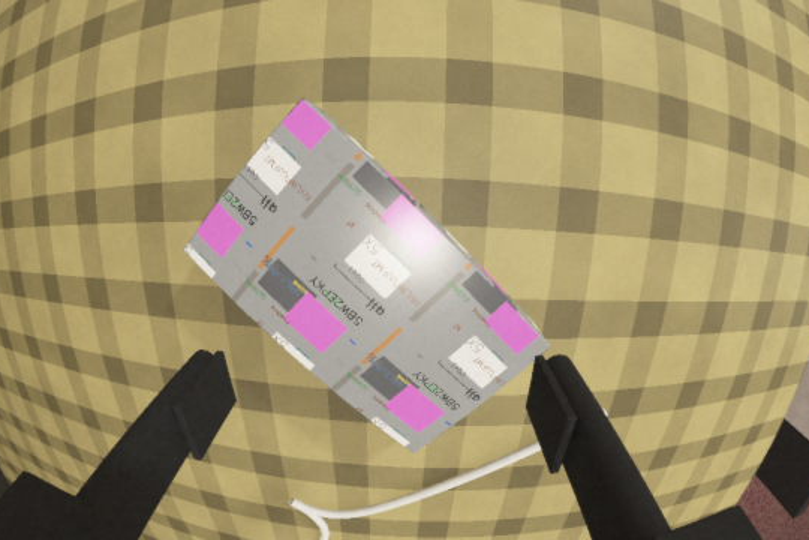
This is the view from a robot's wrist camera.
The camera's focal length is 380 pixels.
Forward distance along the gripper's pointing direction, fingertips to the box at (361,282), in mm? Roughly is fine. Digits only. 57
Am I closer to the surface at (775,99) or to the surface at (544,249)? surface at (544,249)
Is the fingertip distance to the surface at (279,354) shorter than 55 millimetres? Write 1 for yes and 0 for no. 0
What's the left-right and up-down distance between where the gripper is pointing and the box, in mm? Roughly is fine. left: 10, up: 8
